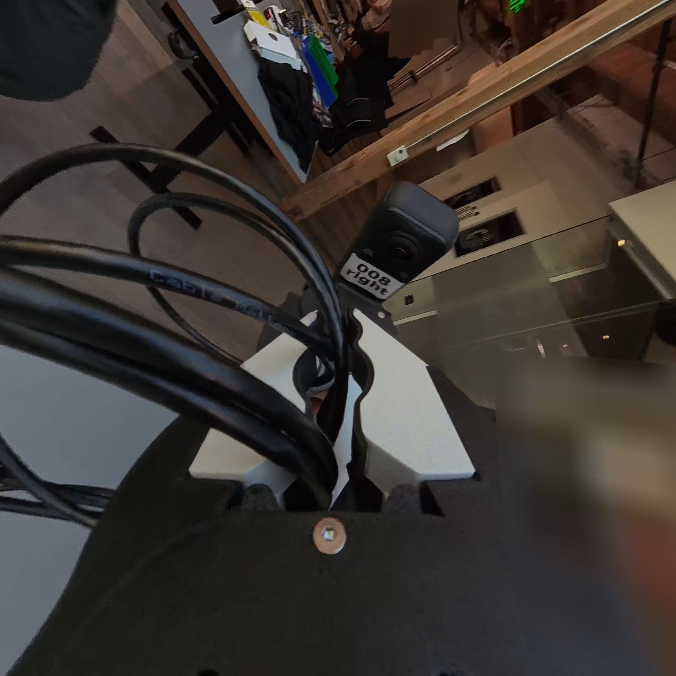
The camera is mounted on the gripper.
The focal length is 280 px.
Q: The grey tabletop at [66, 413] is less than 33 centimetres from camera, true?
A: nope
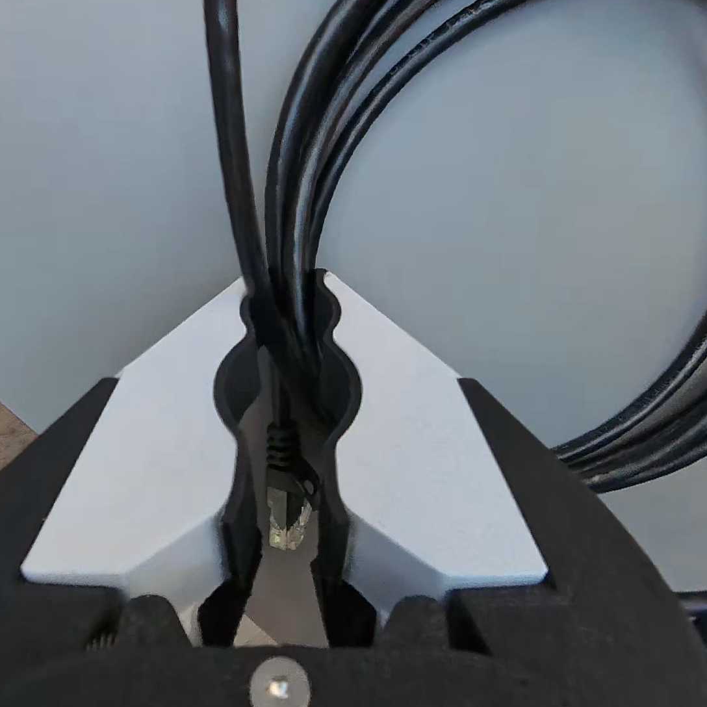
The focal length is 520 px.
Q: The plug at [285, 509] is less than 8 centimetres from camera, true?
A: nope
